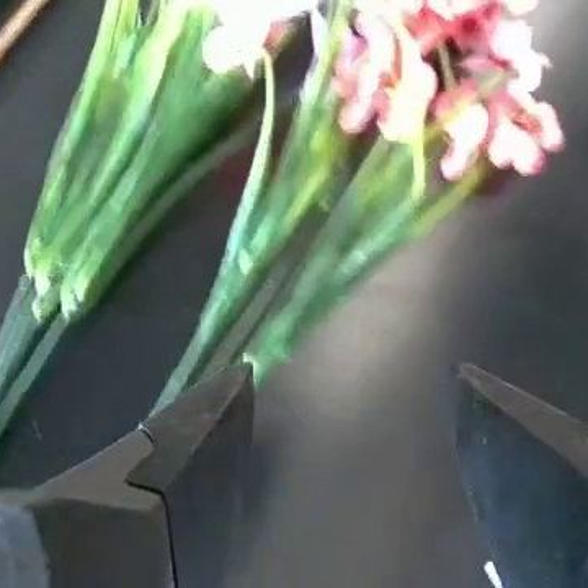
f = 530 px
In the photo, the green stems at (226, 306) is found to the left of the gripper.
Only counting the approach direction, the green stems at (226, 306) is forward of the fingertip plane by 8 cm.
